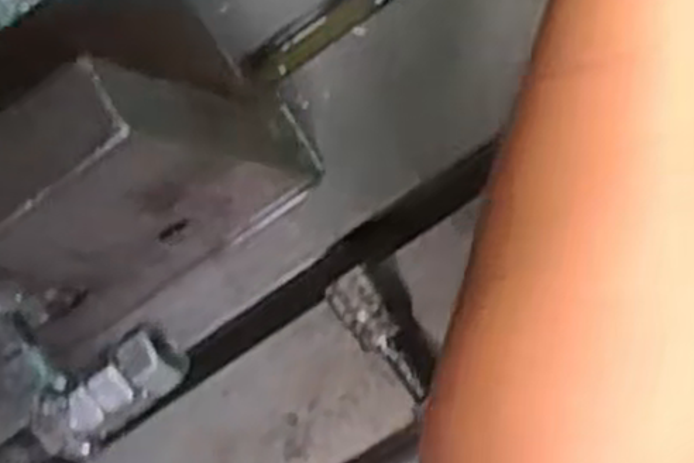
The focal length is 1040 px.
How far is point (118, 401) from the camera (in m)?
0.38
